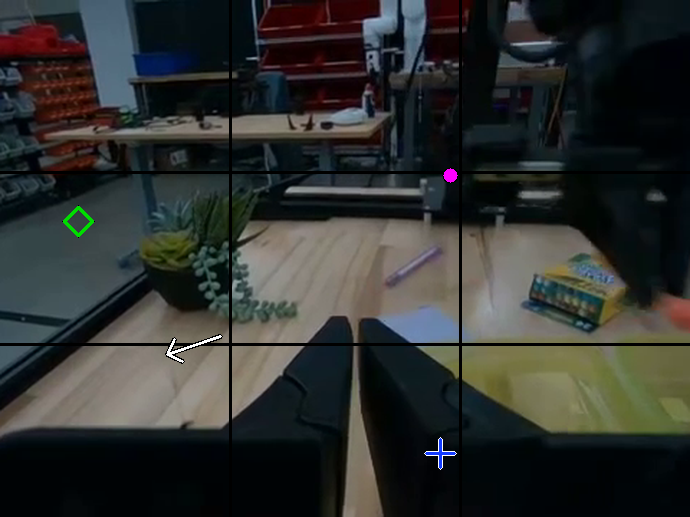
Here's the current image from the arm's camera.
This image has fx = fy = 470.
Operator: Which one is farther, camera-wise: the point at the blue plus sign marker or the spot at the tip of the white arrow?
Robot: the spot at the tip of the white arrow
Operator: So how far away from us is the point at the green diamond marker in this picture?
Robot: roughly 3.35 meters
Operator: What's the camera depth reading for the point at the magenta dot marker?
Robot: roughly 0.73 meters
